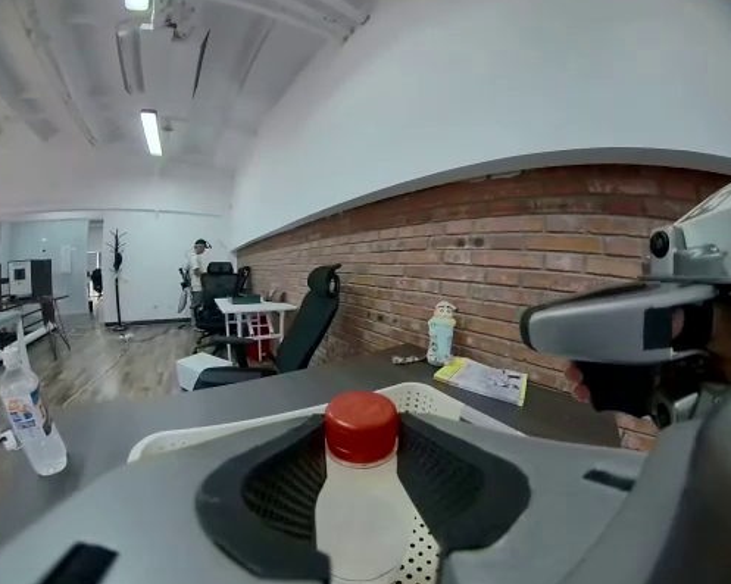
Quick one: depth of the spot at column 471, row 219?
A: 47 centimeters
B: 77 centimeters
C: 28 centimeters
=> B
quick check: the spot at column 465, row 383 or the spot at column 399, row 262 closer to cam?
A: the spot at column 465, row 383
B: the spot at column 399, row 262
=> A
Distance of the spot at column 321, row 111 from the lens?
A: 132 centimeters
B: 65 centimeters
C: 92 centimeters
=> A
Depth of the spot at column 218, row 309 from the viewer?
A: 237 centimeters
B: 393 centimeters
=> A
How far is the spot at column 409, row 300 from me, looking through this camera?
A: 401 centimeters
B: 251 centimeters
C: 157 centimeters
D: 98 centimeters
=> D
Estimate the camera's range to the spot at column 187, row 439.
A: 41 centimeters
B: 67 centimeters
C: 15 centimeters
D: 25 centimeters
=> C
